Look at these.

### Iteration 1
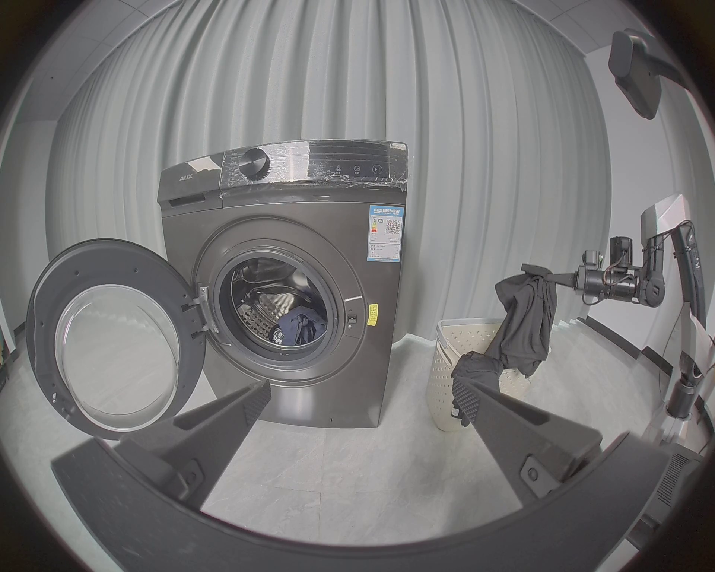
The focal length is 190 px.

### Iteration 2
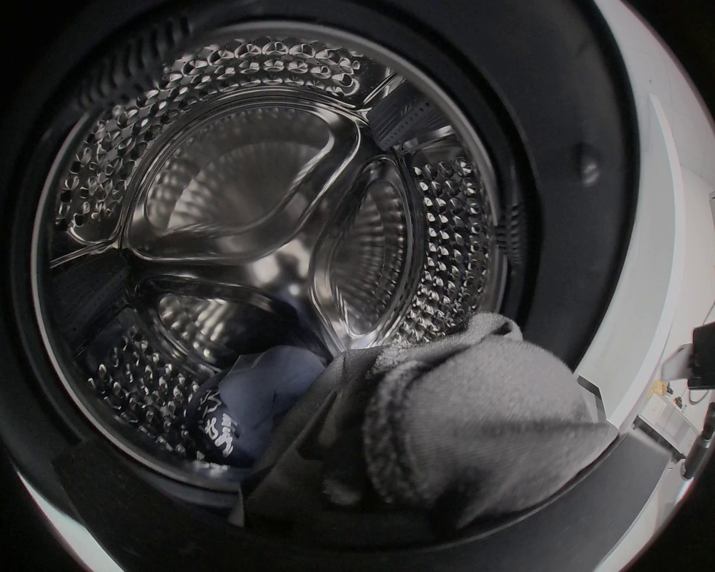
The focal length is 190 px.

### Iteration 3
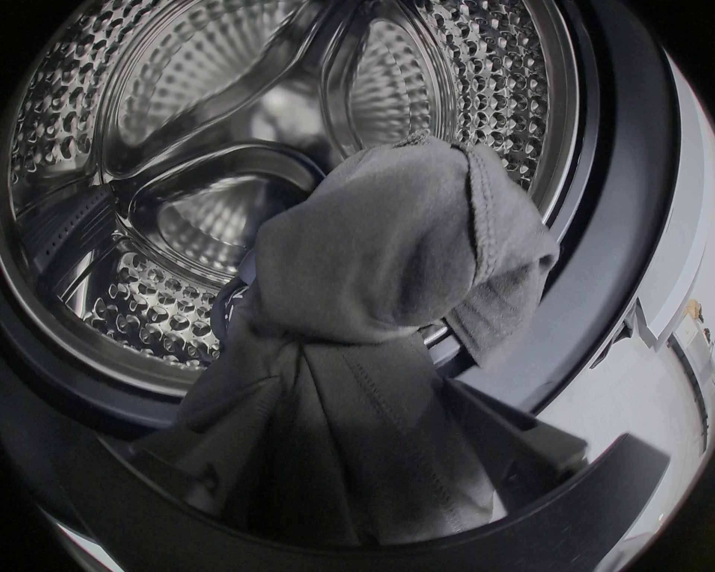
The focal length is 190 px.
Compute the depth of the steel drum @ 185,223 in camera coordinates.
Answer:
roughly 20.2 cm
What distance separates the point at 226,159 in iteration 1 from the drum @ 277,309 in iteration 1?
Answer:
roughly 57.6 cm
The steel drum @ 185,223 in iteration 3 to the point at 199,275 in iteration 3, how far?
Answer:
roughly 8.0 cm
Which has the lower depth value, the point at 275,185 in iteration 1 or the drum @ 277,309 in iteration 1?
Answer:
the point at 275,185 in iteration 1
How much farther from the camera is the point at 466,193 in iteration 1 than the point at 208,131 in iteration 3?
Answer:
71.2 cm
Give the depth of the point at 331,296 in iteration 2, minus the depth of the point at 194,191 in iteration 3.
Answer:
13.2 cm
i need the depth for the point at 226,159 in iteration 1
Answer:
roughly 31.1 cm
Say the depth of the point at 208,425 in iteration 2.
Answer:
roughly 16.8 cm
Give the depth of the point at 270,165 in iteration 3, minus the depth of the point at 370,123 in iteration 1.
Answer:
-50.0 cm
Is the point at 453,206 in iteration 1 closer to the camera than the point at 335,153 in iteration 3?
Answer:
no
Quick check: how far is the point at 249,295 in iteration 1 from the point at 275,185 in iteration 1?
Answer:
roughly 53.5 cm
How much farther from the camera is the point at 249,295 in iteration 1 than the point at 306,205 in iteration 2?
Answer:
46.8 cm
